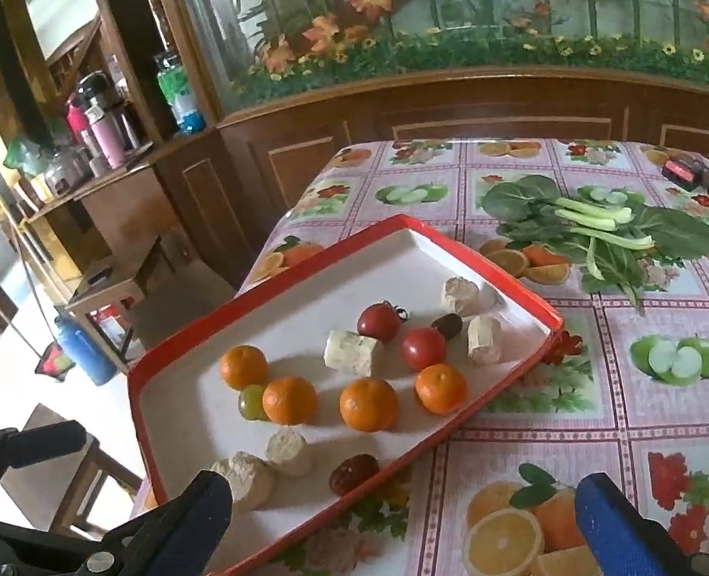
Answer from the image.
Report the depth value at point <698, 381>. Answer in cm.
21.4 centimetres
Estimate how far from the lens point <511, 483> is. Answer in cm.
21.0 centimetres
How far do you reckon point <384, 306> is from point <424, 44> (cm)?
107.1 centimetres
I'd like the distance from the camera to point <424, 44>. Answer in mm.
1055 millimetres
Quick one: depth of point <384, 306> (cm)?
30.0 centimetres
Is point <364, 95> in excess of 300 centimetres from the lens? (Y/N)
N
